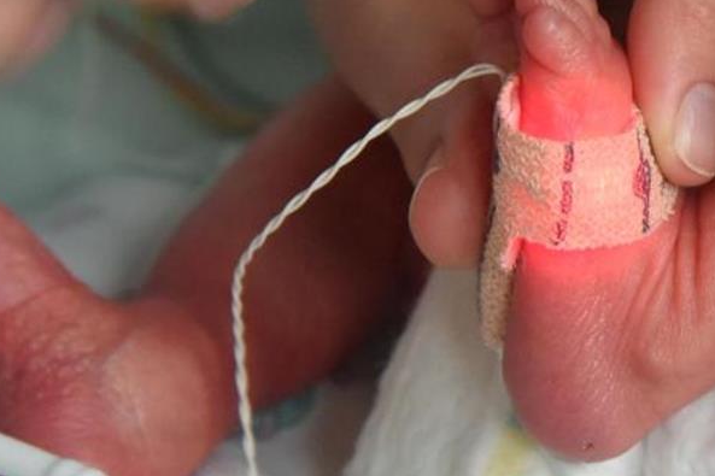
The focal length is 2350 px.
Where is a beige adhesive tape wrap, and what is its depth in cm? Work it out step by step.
Location: (562, 199)
Opposite edges: (482, 259), (648, 136)
Span in pixels = sqrt((648 - 482)^2 + (259 - 136)^2) = 207 px
True span: about 2.8 cm
Distance from the camera = focal length * true span / span in pixels = 2350 * 2.8 / 207 = 31.8 cm
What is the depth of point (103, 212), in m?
0.435
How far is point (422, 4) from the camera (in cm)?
33.5
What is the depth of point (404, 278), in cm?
39.2
